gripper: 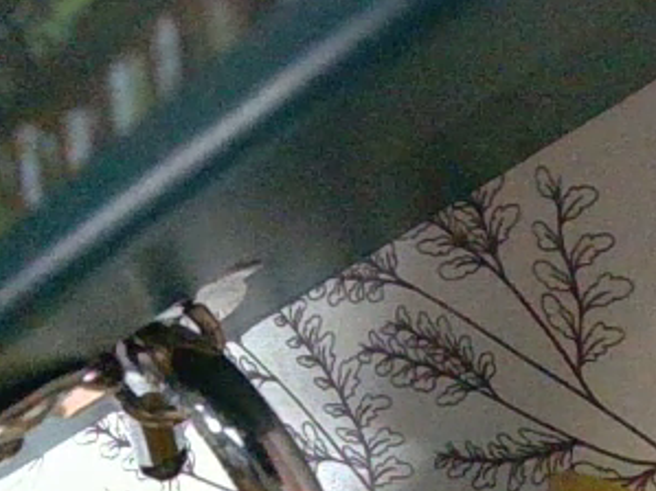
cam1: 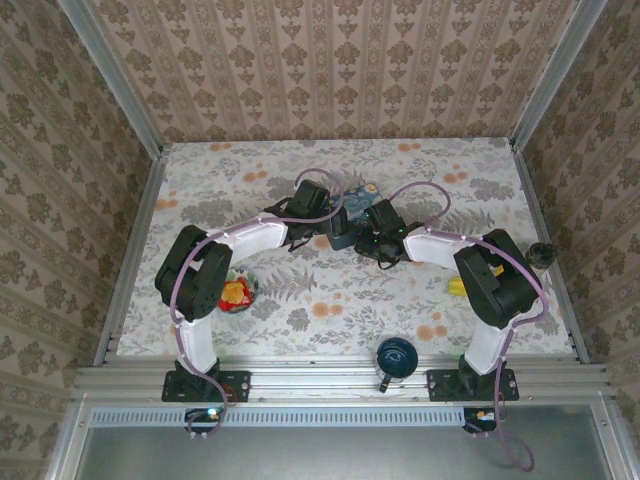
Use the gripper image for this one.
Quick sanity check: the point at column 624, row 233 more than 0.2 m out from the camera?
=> No
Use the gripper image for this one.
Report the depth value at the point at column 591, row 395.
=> Around 0.097 m
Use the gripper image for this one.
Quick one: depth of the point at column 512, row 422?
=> Around 0.101 m
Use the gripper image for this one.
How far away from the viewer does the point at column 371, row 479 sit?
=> Around 0.111 m
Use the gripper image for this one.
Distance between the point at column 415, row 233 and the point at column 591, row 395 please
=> Around 0.028 m
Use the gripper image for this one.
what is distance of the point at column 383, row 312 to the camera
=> Around 0.107 m
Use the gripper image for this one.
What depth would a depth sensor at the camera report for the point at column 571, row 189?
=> Around 0.095 m
